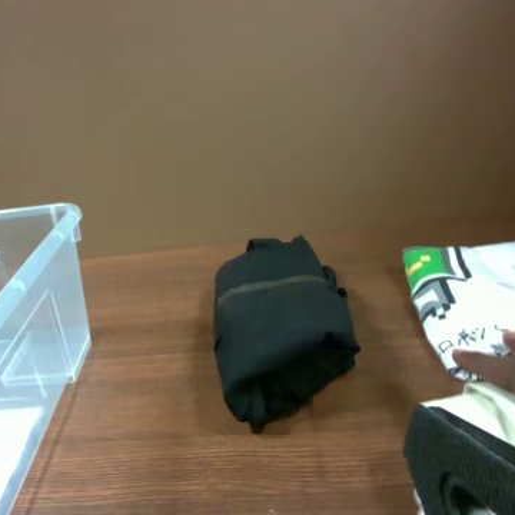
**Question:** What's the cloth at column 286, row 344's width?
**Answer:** 4.1 inches

